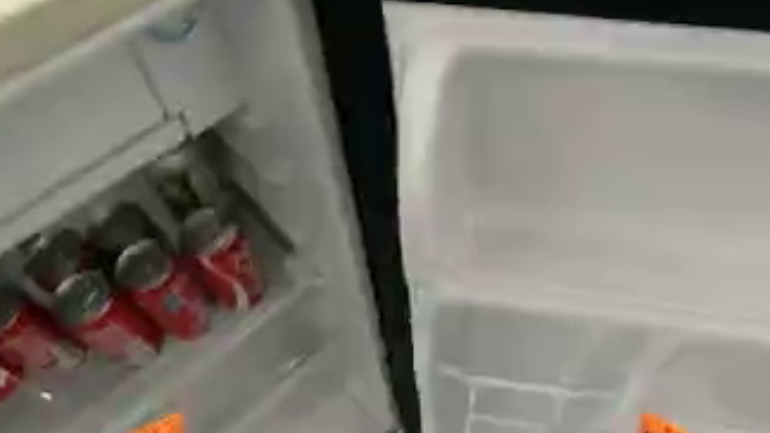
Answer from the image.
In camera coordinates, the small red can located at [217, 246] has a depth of 20 inches.
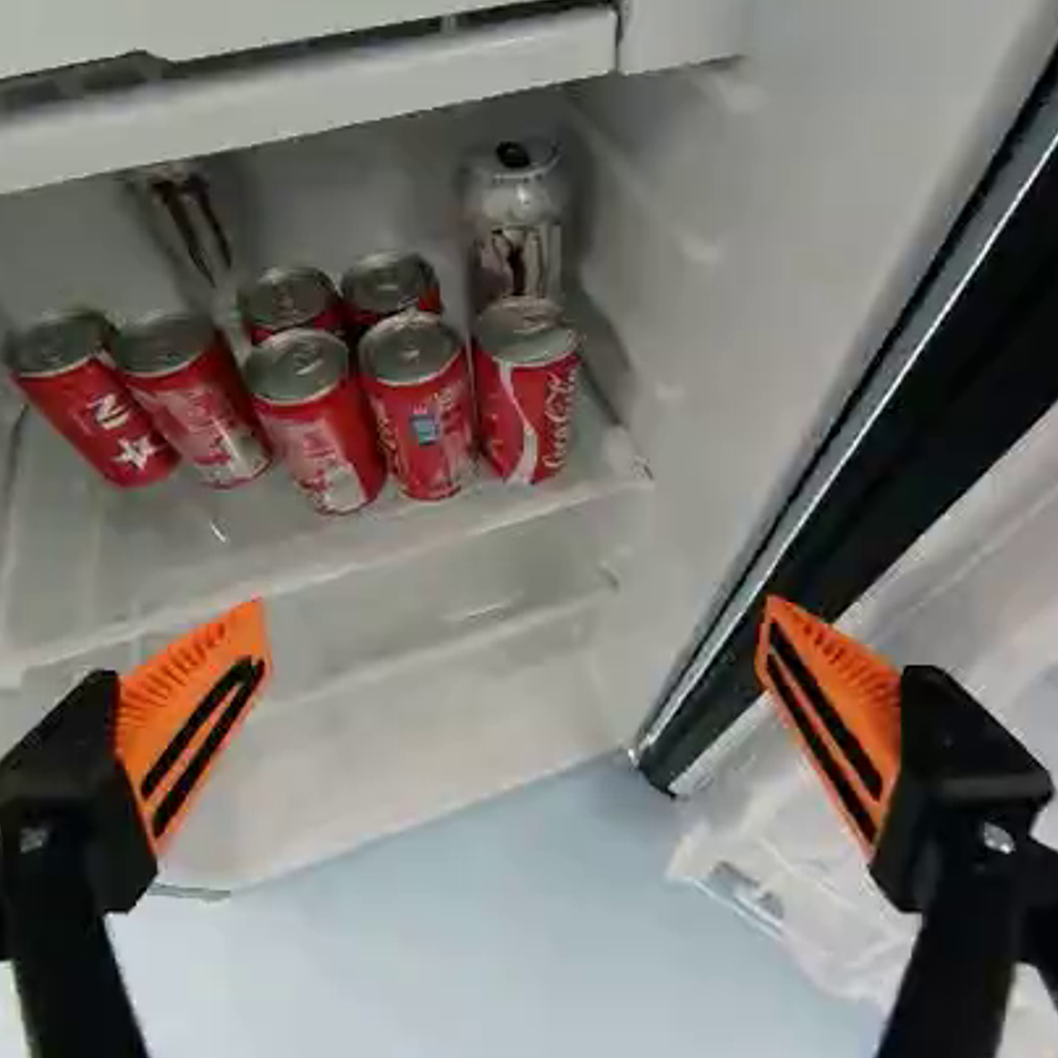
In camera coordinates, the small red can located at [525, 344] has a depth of 13 inches.
